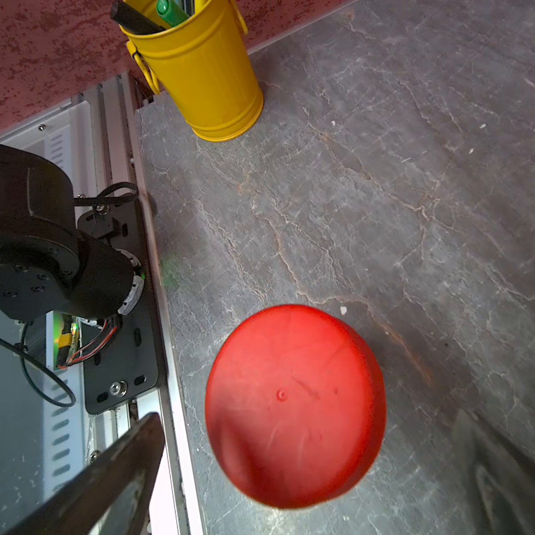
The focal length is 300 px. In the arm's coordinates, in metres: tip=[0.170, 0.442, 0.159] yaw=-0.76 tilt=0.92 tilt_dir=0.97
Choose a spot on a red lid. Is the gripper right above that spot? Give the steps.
Red lid: pixel (297, 385)
Going straight down, the gripper lands at: (311, 431)
Offset right in the image ≈ -0.005 m
Offset up in the image ≈ 0.014 m
Image right, in the arm's axes = (cos(yaw), sin(yaw)) = (cos(-0.76), sin(-0.76)) = (0.725, -0.689)
Image up, in the arm's axes = (-sin(yaw), cos(yaw)) = (0.689, 0.725)
Move = offset right × image right + offset up × image up = -0.005 × (0.725, -0.689) + 0.014 × (0.689, 0.725) = (0.006, 0.014) m
Goal = tip + move = (0.170, 0.442) + (0.006, 0.014) = (0.176, 0.456) m
Distance to move = √(0.006² + 0.014²) = 0.015 m
Lined up (within 0.02 m)? 0.015 < 0.02, so yes
